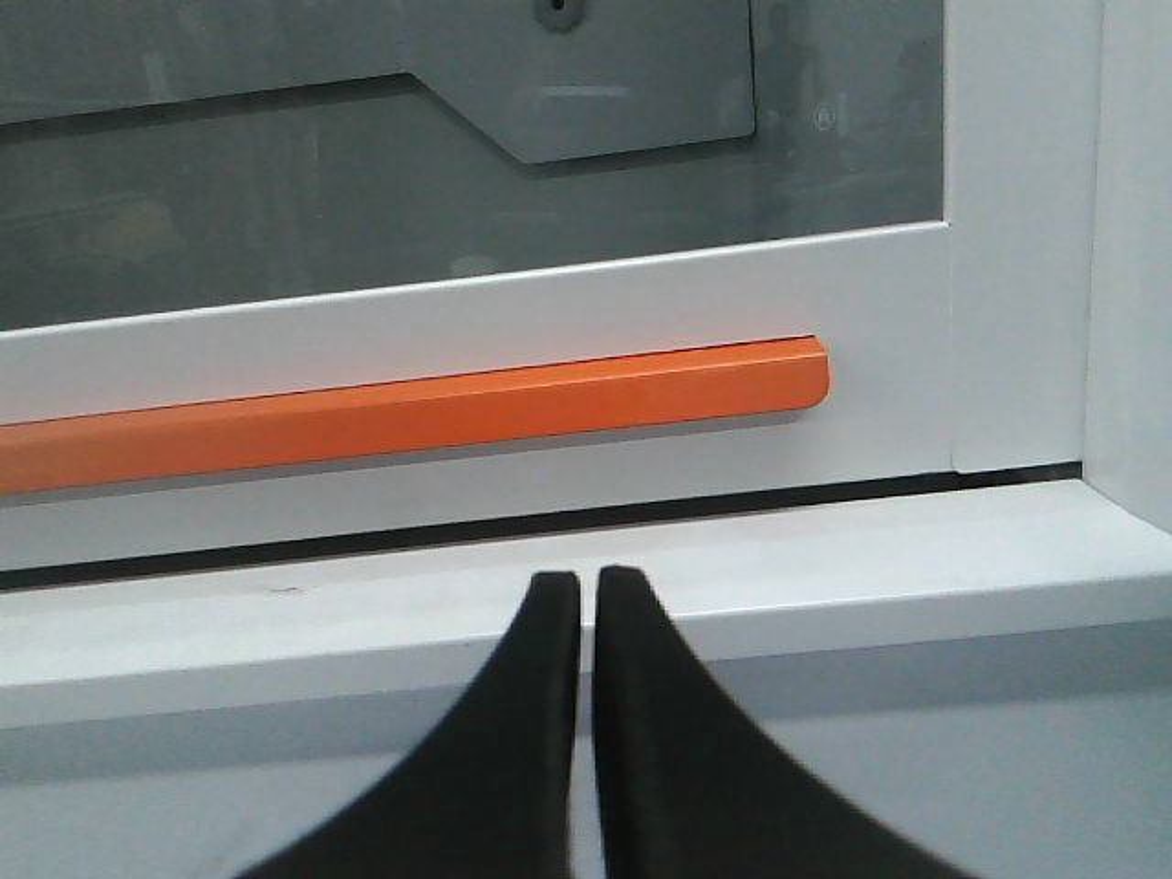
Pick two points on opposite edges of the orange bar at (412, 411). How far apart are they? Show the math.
True size ≈ 2.7 cm
Opposite edges: (409, 381), (416, 449)
Apparent size = √((416 − 409)² + (449 − 381)²) = 68 px
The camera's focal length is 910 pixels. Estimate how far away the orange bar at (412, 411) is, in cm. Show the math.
Depth = focal length × true size / apparent size = 910 × 2.7 / 68 = 36.1 cm
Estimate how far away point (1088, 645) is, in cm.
34.1
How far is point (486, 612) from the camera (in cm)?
34.5
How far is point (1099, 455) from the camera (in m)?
0.363
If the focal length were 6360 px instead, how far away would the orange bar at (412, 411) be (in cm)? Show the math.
Depth = focal length × true size / apparent size = 6360 × 2.7 / 68 = 252.5 cm
